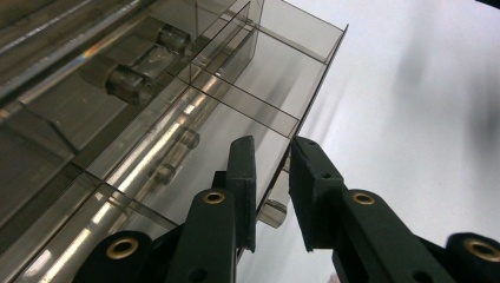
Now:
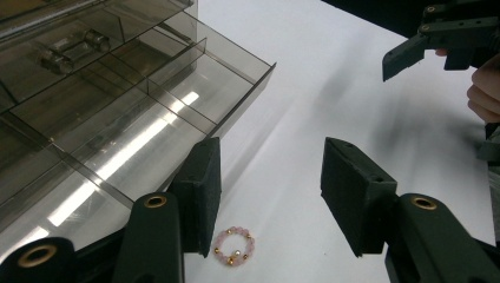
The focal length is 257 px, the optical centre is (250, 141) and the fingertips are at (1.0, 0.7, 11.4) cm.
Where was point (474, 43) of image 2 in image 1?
out of view
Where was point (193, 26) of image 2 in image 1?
[259, 4]
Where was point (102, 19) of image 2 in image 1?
[176, 8]
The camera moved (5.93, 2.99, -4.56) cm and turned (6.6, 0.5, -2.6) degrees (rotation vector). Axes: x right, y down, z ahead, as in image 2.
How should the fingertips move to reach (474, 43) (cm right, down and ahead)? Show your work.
Same point in image 1: out of view, so can't triangulate
Depth ~ 19.6 cm
Right of the camera ~ 17.3 cm
Down from the camera ~ -7.6 cm
From the fingertips = (right, down, depth) - fingertips = (17.3, -7.6, 19.6) - (1.0, 0.7, 11.4) = (16.3, -8.3, 8.2) cm
Is that point where the fingertips would close? no
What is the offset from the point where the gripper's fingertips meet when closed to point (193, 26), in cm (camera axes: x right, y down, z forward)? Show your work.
Same point in image 1: (259, 4)
Lens distortion: small
Corrected for the turn = (259, 4) rotated by (-6.6, -0.5, 2.6) degrees = (262, 40)
Shift in x = 262 - 193 = 69 px
Pixels from centre = 262 - 250 = 12 px
Depth = (focal length * move right - pixels from centre * move ahead) / shift = (257 * 5.93 - 12 * (-4.56)) / 69 = (1524.01 - (-54.72)) / 69 = 1578.73 / 69 = 22.9 cm
Right of the camera = (x - centre x) * depth / focal length = (193 - 250) * 22.9 / 257 = -5.1 cm
Down from the camera = (y - centre y) * depth / focal length = (26 - 141) * 22.9 / 257 = -10.2 cm
From the fingertips = (right, down, depth) - fingertips = (-5.1, -10.2, 22.9) - (1.0, 0.7, 11.4) = (-6.1, -10.9, 11.5) cm
Is that point where the fingertips would close? no
